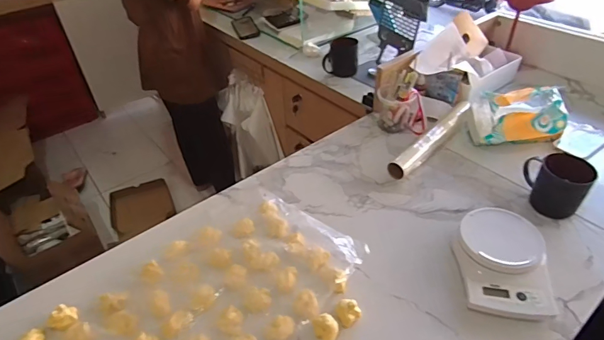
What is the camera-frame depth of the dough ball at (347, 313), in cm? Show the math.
Edge pixels: (341, 299), (354, 323)
Physical span parallel to the image plane: about 4.1 cm
Span in the image = sqrt((354 - 341)^2 + (323 - 299)^2) = 27 px
Focal length: about 390 px
Distance = focal length * physical span / span in the image = 390 * 4.1 / 27 = 59.2 cm
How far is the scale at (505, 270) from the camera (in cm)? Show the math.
Edge pixels: (504, 208), (504, 316)
Physical span parallel to the image plane: about 17.2 cm
Span in the image = 316 - 208 = 108 px
Distance = focal length * physical span / span in the image = 390 * 17.2 / 108 = 62.1 cm
